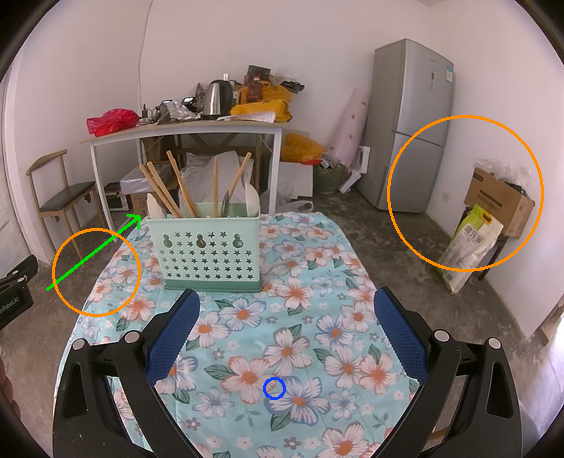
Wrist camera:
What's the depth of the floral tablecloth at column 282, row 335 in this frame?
0.291 meters
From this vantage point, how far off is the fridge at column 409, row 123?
1.427 meters
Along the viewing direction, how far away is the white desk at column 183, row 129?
0.820 meters
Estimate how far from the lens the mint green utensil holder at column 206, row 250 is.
0.319 meters
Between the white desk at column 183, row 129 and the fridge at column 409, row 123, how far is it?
1.651 meters
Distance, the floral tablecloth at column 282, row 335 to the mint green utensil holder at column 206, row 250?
0.172 meters
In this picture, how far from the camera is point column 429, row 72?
1.145 meters
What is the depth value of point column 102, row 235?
1.177 meters
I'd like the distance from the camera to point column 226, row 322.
0.295 meters
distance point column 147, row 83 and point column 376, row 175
2.619 meters
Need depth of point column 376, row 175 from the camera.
1.842 meters
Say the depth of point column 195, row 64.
1.541 meters
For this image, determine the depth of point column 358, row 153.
2.025 meters
